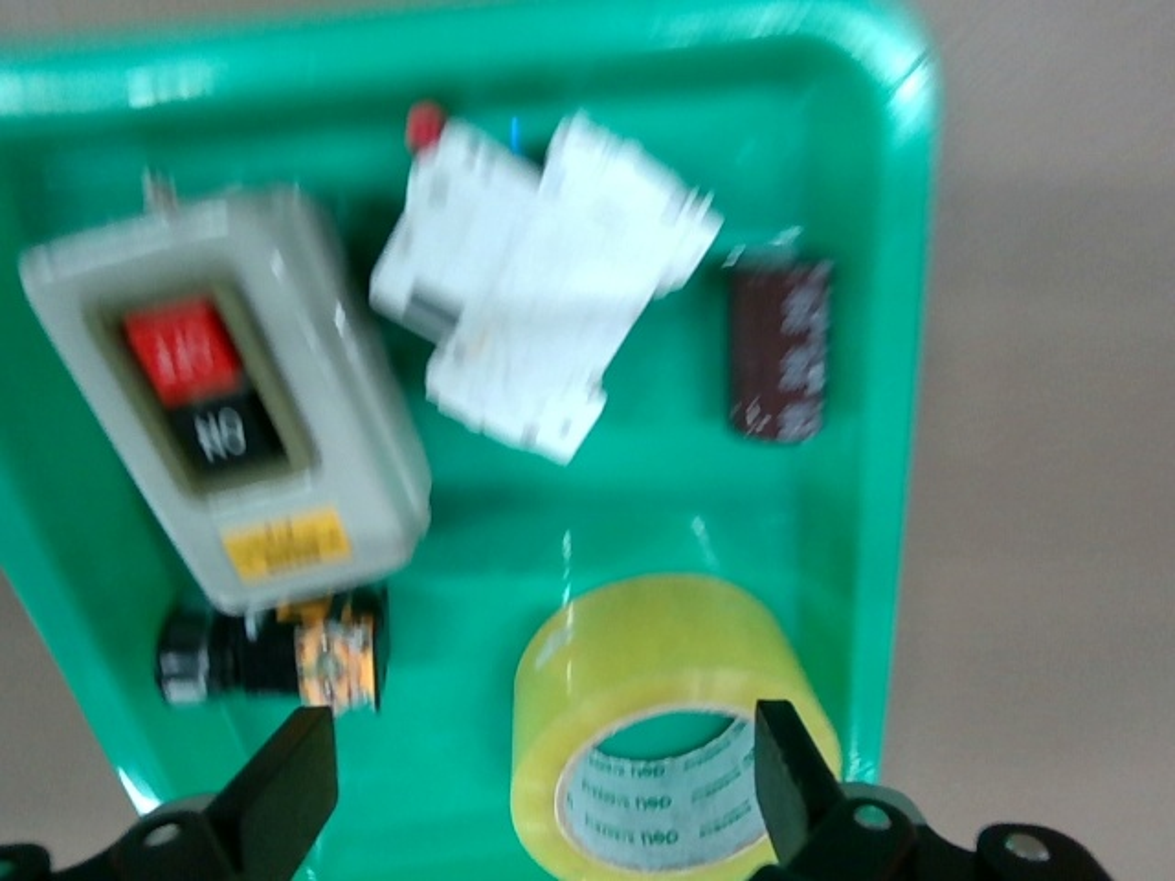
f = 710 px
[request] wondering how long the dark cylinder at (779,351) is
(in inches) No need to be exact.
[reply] 2
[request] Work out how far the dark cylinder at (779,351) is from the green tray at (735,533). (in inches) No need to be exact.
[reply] 3
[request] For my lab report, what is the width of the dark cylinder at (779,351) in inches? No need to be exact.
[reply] 1
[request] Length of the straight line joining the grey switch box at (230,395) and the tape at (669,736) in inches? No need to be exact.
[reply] 8
